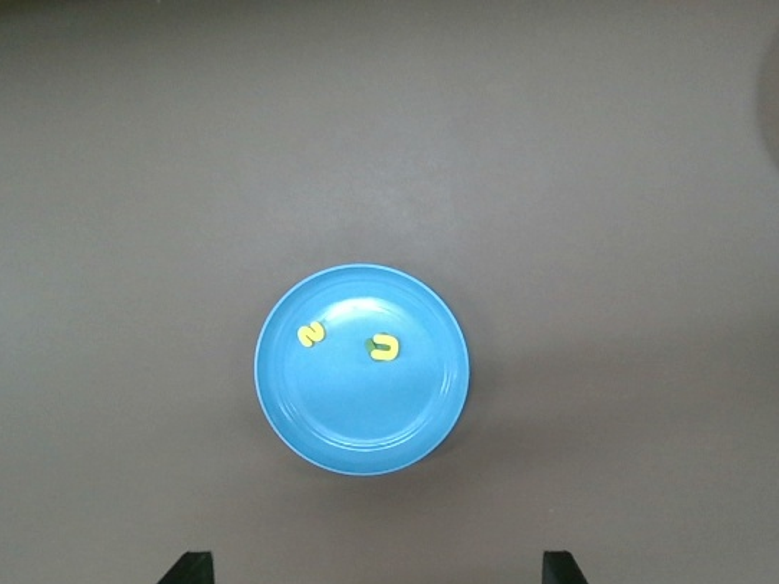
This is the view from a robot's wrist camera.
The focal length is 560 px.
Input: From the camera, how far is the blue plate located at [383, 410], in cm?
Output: 54 cm
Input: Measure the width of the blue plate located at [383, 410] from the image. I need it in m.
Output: 0.20 m
